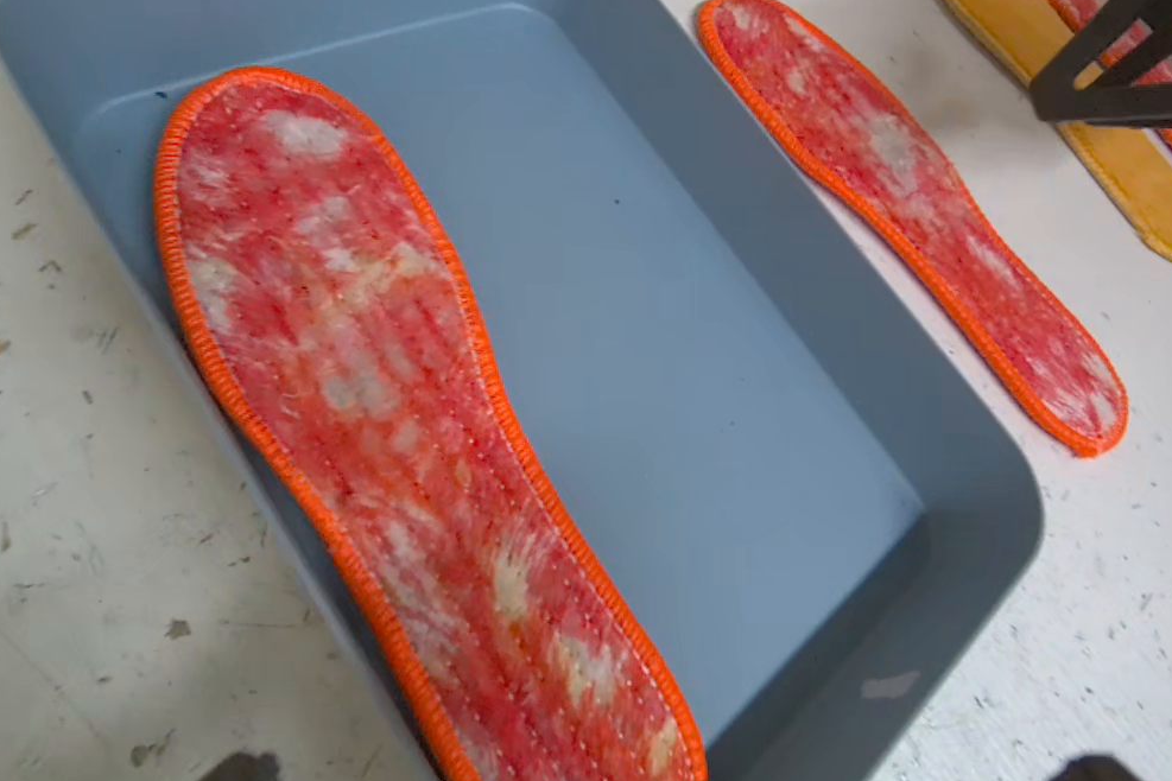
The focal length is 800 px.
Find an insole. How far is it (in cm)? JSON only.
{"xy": [323, 300], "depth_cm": 21.6}
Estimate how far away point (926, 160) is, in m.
0.358
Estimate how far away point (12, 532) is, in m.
0.178
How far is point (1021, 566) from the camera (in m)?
0.224
